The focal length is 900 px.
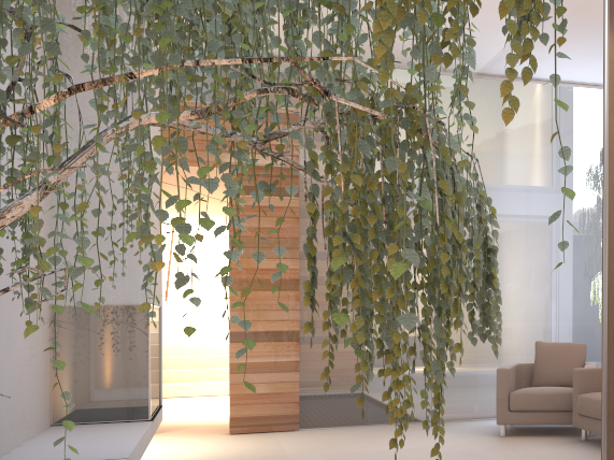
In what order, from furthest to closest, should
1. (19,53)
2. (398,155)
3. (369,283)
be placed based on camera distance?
1. (369,283)
2. (398,155)
3. (19,53)

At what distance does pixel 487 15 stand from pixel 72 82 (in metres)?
2.10

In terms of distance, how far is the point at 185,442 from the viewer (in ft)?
13.0

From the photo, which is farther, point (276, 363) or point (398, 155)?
point (276, 363)

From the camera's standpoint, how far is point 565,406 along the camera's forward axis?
4107mm

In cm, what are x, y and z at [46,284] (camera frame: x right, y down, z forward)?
(-96, 23, 397)

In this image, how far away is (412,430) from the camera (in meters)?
4.03

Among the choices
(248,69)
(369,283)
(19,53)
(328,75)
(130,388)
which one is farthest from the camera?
(130,388)

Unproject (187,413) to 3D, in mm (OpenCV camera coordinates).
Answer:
(-468, 757, 3968)

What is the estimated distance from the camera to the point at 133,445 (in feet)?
12.9

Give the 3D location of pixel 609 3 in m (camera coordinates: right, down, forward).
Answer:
(1.39, -1.11, 4.30)

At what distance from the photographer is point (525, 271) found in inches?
163

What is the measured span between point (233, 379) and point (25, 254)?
1.59 meters

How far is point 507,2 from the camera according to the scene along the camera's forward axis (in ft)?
4.23

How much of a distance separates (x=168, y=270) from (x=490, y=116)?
1532 mm

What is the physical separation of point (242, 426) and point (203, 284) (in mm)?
612

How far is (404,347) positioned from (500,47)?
261cm

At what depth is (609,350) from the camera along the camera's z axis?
414cm

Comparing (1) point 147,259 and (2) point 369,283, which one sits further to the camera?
(1) point 147,259

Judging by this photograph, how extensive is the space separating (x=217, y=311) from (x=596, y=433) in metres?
1.81

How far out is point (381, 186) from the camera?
69.1 inches

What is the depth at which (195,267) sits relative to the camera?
13.2 ft

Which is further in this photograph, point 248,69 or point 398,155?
point 248,69
